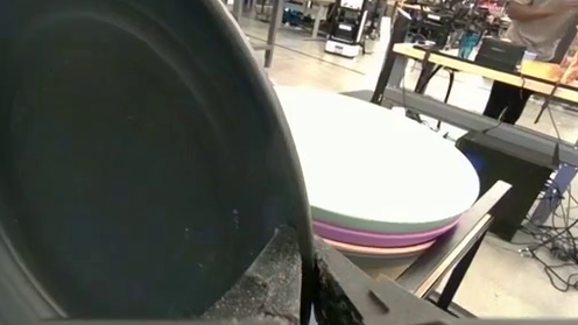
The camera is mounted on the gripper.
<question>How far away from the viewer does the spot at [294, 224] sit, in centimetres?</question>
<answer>10.1 cm</answer>
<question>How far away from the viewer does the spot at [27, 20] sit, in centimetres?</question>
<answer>13.3 cm</answer>
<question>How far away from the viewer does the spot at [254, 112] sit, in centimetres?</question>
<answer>10.0 cm</answer>
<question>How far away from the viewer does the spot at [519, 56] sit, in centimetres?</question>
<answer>222.9 cm</answer>
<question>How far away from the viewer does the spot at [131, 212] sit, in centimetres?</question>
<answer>14.9 cm</answer>
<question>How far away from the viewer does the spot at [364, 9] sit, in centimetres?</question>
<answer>493.3 cm</answer>
